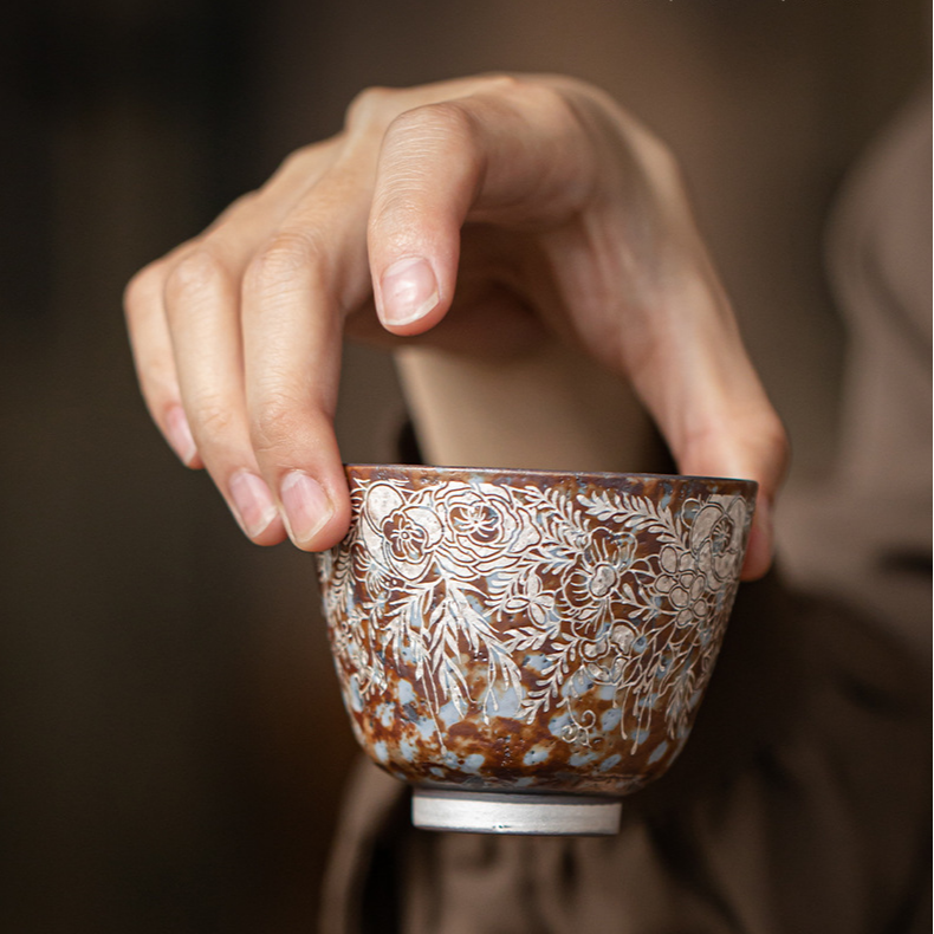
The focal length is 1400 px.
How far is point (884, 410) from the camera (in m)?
0.36
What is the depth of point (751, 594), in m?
0.34
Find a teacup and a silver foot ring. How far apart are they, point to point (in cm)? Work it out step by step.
Teacup: pixel (529, 635), depth: about 22.5 cm
Silver foot ring: pixel (513, 812), depth: about 24.3 cm
Difference across the image: about 3.3 cm
Depth difference = 24.3 - 22.5 = 1.8 cm
Total distance = sqrt(difference across the image^2 + depth difference^2) = sqrt(3.3^2 + 1.8^2) = 3.8 cm
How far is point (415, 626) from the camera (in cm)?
23.0
